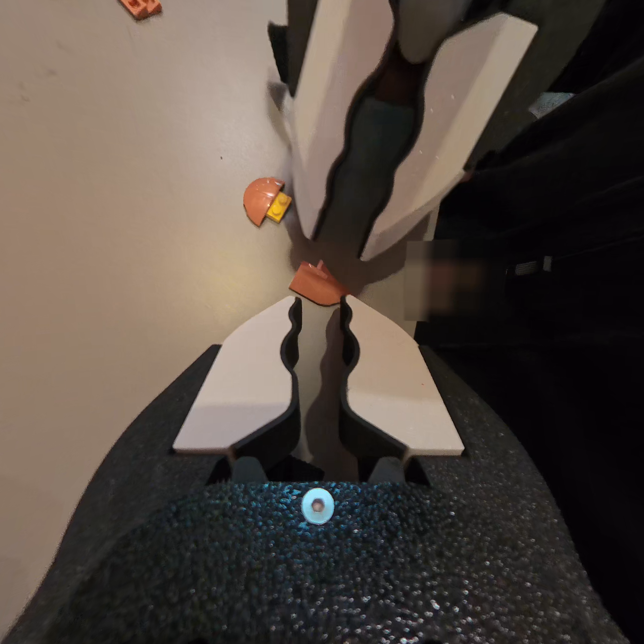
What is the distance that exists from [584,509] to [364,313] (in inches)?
5.91

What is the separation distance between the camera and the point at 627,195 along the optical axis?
0.427ft

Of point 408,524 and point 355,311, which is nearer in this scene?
point 408,524

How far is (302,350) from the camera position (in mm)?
146

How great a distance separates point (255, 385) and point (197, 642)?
0.049 meters

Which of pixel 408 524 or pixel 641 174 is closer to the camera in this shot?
pixel 408 524

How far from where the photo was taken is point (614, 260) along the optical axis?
131 millimetres

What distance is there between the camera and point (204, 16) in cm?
16.0

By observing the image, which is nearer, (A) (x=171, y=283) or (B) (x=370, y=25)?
(B) (x=370, y=25)

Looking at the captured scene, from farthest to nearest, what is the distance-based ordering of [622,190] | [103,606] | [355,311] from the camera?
[622,190], [355,311], [103,606]

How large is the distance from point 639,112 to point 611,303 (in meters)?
0.106

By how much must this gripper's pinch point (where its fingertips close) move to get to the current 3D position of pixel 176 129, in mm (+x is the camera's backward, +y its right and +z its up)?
(-3, -78, 93)

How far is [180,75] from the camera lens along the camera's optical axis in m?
0.151

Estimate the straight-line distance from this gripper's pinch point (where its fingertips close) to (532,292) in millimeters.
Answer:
128

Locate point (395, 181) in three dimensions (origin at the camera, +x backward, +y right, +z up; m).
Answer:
(-0.110, 0.030, 0.057)

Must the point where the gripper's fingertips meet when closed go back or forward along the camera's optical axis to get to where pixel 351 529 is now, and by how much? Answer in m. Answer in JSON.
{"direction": "back", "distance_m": 0.097}

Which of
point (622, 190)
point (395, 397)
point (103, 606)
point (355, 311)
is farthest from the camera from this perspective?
point (622, 190)

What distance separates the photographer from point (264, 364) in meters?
0.085

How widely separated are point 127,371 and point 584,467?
22.5 centimetres

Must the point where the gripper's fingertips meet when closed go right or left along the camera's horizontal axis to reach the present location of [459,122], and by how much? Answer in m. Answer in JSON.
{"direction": "right", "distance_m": 0.050}

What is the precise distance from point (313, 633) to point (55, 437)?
0.134 metres

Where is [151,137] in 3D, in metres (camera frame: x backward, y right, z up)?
(-0.142, -0.089, 0.097)

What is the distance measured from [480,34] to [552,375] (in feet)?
0.512

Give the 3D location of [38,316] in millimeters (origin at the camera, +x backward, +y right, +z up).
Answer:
(-117, -123, 2)

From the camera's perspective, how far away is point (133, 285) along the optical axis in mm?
129

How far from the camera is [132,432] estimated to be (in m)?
0.065

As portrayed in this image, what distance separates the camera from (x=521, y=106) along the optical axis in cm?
9.2
